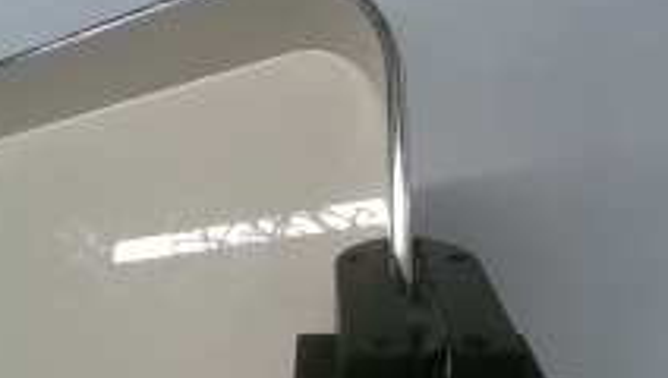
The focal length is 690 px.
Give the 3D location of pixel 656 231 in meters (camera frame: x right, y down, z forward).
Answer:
(0.066, 0.009, 0.138)

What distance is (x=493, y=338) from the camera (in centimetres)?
7.8

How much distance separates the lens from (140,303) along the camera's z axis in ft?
0.57

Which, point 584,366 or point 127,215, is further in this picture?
point 127,215

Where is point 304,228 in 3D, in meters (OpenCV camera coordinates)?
(-0.007, 0.009, 0.158)

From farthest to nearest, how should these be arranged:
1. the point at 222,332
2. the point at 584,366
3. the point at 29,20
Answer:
the point at 29,20 > the point at 222,332 > the point at 584,366

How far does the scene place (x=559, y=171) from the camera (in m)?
0.15

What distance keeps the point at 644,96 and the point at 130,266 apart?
13.1cm

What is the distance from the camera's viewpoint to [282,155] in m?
0.17

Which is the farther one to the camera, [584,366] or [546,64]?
[546,64]

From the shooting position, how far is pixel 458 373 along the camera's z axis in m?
0.07

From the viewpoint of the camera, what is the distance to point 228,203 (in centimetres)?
17.1

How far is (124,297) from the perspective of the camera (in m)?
0.18

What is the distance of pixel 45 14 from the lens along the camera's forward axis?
0.30m

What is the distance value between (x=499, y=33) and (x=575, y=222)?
0.186ft

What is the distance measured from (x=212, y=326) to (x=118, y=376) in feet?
0.10

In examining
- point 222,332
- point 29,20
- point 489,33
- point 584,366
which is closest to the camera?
point 584,366

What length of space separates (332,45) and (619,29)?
6.7 centimetres

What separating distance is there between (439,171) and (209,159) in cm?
5.9

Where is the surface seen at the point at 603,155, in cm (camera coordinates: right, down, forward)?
(5.9, -0.7, 15.0)

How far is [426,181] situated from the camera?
0.560 feet

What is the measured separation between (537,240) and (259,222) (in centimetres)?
6.4

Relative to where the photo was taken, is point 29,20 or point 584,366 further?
point 29,20
